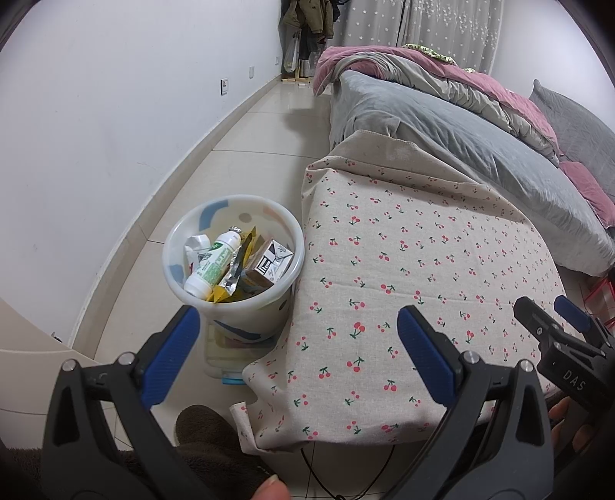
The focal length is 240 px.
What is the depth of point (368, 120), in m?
0.347
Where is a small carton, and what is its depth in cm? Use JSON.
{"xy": [270, 262], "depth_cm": 26.6}
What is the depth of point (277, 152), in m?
1.040
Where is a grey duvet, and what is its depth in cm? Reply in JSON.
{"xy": [453, 134], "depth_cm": 34.4}
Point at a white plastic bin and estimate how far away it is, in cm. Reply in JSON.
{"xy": [235, 210], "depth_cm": 35.9}
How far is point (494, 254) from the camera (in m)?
0.303
